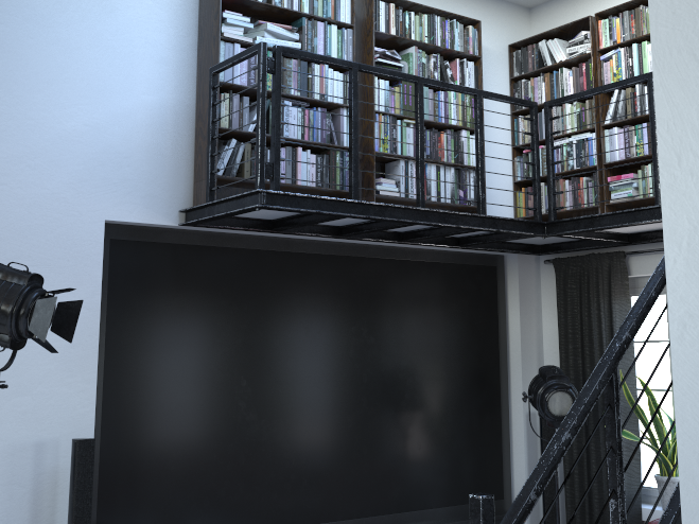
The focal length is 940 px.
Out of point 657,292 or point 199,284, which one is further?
point 199,284

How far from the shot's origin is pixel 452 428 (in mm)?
7060

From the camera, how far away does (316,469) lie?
6342 millimetres

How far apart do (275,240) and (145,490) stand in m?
1.74

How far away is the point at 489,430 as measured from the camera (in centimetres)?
728

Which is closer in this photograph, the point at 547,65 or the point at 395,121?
the point at 395,121

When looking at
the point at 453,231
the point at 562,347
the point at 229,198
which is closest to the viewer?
the point at 229,198

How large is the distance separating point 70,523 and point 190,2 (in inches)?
124

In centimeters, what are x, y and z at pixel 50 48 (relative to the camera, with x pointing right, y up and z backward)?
(-172, 123, -535)

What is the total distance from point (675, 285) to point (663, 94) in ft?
0.83

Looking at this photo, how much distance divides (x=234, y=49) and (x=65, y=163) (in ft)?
4.08

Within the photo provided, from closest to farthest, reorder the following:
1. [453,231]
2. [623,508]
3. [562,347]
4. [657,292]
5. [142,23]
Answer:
1. [623,508]
2. [657,292]
3. [142,23]
4. [453,231]
5. [562,347]

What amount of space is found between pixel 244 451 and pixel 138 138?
2.06 metres

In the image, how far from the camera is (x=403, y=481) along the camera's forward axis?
22.2 ft

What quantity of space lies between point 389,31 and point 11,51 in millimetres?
2594

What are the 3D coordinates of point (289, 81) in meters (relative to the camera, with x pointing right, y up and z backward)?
(-0.39, 1.16, -5.98)

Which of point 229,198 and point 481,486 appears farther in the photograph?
point 481,486

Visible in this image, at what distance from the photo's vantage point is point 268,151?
5.86m

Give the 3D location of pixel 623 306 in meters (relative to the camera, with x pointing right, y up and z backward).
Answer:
(1.97, -0.31, -6.80)

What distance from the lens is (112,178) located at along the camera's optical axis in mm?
5522

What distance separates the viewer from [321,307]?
6463 mm

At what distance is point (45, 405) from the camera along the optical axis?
5215mm

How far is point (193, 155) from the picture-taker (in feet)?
19.2
